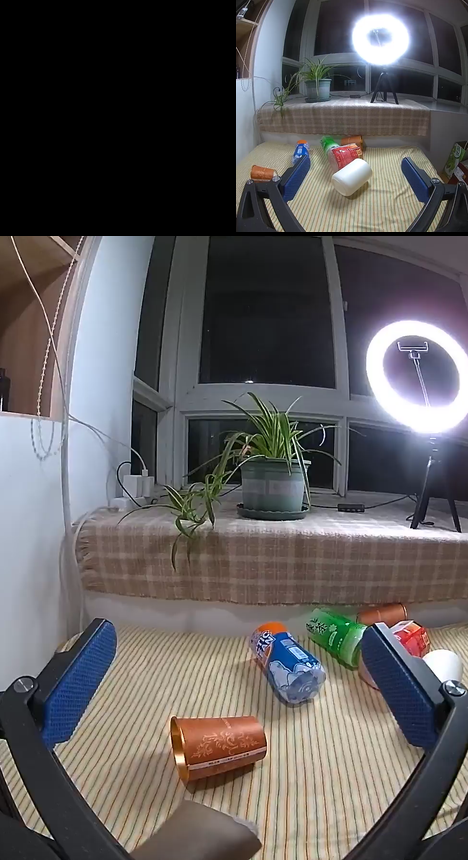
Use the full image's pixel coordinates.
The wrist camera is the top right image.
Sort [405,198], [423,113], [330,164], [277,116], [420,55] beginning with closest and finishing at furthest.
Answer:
[405,198]
[330,164]
[423,113]
[277,116]
[420,55]

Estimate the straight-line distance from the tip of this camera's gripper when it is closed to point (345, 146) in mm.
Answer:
235

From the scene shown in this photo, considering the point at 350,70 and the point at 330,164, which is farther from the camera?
the point at 350,70

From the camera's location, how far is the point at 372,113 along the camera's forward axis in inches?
17.69

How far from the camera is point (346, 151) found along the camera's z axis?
334 millimetres

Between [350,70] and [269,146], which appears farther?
[350,70]

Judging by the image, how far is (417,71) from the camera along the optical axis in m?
1.086

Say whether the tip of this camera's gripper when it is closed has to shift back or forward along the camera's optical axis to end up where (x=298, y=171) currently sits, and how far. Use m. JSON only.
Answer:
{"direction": "back", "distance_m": 0.050}

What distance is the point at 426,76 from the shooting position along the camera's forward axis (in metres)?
1.115

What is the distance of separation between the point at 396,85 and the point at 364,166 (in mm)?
1141

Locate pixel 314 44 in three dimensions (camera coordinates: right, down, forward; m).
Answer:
(-0.453, -0.870, 1.068)

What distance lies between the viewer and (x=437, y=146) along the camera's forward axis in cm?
48.4

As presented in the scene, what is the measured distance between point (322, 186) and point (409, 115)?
0.441m

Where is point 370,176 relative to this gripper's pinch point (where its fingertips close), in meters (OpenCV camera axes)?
(0.046, 0.128, 0.148)

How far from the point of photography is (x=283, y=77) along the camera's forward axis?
2.545ft

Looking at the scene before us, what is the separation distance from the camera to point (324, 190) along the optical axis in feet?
0.851

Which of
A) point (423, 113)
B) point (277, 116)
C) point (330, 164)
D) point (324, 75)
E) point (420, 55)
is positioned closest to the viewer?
point (330, 164)

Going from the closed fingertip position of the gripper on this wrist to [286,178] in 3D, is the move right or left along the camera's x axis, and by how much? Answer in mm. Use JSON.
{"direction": "left", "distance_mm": 54}

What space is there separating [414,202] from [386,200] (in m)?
0.084

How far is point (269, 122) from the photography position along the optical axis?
0.493m

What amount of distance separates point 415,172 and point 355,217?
0.736ft

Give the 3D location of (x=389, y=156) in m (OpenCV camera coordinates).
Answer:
(0.152, 0.165, 0.408)

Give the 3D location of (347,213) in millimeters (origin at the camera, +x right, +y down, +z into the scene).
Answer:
(-12, 235, 185)

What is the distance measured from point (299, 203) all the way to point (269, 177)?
0.117 metres

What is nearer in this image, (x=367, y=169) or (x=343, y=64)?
(x=367, y=169)

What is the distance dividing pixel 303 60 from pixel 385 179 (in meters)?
1.369

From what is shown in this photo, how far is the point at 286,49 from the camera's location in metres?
0.784
